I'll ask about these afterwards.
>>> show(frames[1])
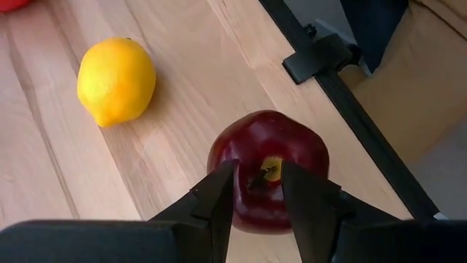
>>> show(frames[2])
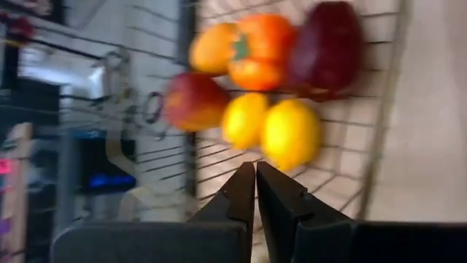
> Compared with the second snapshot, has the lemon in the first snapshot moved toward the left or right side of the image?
Left
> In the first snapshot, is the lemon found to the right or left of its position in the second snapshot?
Left
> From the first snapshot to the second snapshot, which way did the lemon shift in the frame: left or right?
Right
